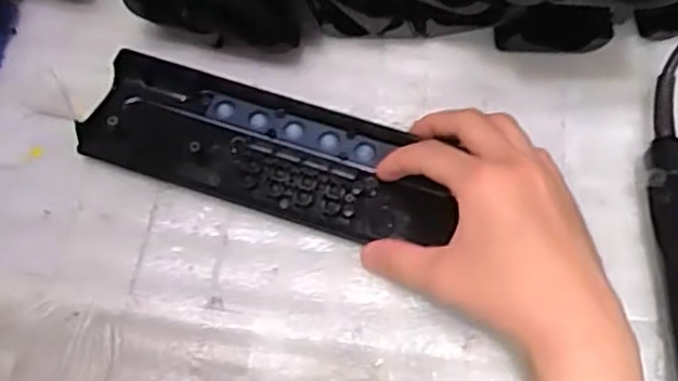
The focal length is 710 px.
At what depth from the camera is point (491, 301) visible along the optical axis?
0.321 metres

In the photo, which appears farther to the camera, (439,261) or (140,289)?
(140,289)

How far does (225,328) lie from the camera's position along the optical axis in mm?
369

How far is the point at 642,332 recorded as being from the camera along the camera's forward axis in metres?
0.370

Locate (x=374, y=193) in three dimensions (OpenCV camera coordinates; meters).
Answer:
(0.020, 0.002, 0.397)

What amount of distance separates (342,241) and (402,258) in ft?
0.139

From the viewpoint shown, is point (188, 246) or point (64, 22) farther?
point (64, 22)

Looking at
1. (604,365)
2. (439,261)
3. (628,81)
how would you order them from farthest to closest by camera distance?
(628,81), (439,261), (604,365)

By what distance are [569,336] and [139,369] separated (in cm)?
21.0

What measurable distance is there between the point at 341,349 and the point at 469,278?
80 mm

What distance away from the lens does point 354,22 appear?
420 mm

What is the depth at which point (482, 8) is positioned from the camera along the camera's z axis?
1.376 feet

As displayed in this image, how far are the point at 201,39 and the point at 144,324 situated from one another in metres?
0.177

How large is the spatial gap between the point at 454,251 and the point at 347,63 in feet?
0.522

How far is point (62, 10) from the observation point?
454 millimetres

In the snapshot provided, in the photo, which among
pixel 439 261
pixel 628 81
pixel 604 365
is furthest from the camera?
pixel 628 81

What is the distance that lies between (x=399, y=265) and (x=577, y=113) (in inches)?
6.16

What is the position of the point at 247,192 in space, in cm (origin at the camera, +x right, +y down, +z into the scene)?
(-5.1, 0.1, 39.8)

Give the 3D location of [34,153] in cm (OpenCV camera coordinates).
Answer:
(-17.8, -2.2, 41.2)

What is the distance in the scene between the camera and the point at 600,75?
43.8 centimetres

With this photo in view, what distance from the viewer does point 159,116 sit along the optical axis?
41.8cm

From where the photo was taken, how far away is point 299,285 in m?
0.380
